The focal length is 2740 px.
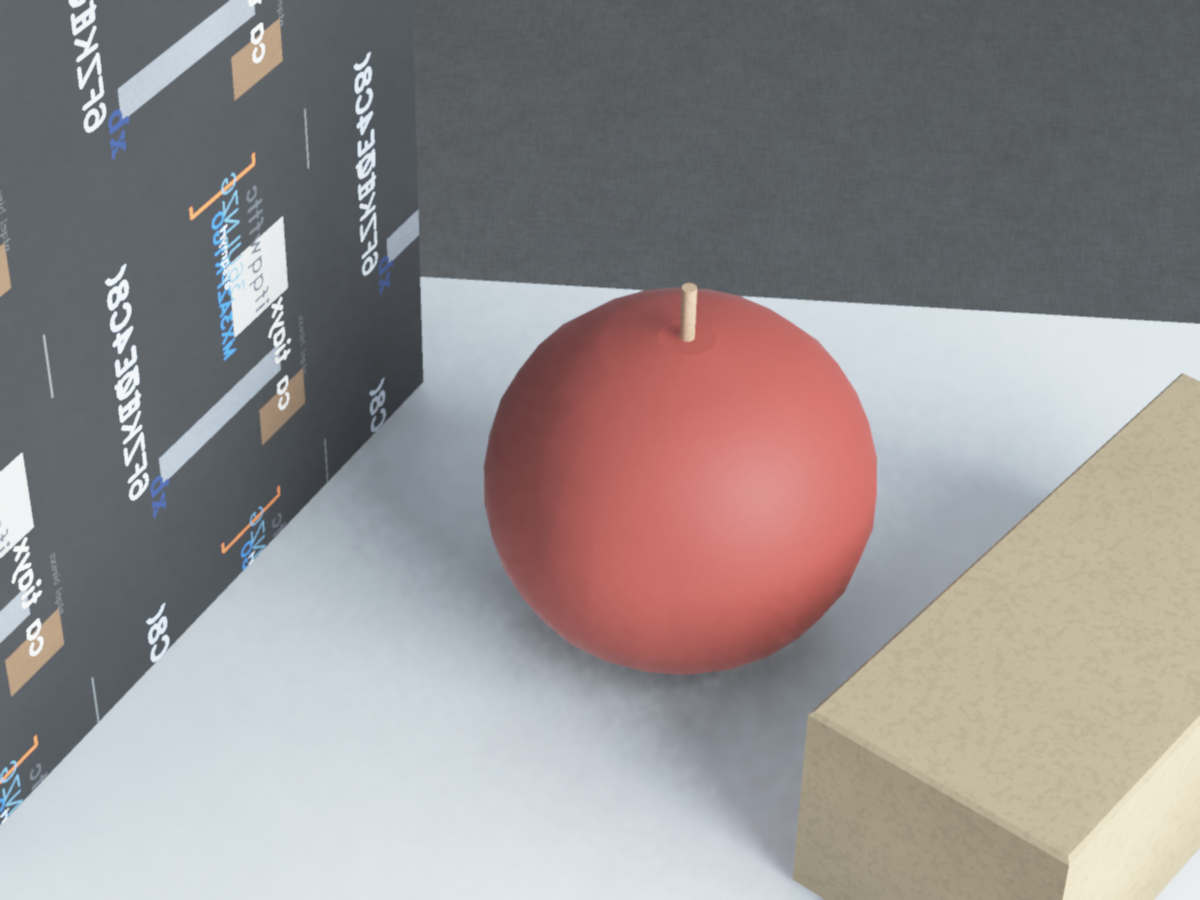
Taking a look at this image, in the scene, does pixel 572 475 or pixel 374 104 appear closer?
pixel 572 475

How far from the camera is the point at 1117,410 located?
543mm

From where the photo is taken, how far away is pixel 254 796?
1.507 feet

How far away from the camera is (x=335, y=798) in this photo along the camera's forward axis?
459 mm

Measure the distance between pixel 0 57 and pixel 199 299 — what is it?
79 mm

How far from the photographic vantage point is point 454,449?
530 mm

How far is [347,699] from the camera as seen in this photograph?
1.566 ft

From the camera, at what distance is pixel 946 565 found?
0.507 m

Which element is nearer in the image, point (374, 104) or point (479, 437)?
point (374, 104)

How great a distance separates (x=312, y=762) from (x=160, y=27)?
0.128m

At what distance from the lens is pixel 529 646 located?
488 millimetres

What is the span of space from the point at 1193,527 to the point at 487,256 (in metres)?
2.728

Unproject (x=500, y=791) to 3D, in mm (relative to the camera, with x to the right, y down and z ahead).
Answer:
(-17, 57, 461)

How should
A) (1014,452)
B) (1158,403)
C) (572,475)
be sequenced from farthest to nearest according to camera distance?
1. (1014,452)
2. (1158,403)
3. (572,475)

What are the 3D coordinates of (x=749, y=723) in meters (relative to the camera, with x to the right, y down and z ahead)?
(0.026, 0.047, 0.475)

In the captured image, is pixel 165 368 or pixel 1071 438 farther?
pixel 1071 438

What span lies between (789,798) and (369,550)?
3.79 inches

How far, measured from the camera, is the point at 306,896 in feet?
1.453

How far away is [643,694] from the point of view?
0.479 meters

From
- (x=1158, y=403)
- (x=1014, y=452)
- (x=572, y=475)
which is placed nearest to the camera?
(x=572, y=475)

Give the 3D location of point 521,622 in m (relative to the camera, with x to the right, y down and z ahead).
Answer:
(-0.014, 0.031, 0.493)

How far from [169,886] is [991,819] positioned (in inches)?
5.28

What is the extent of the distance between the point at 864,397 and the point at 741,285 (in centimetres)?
259.3
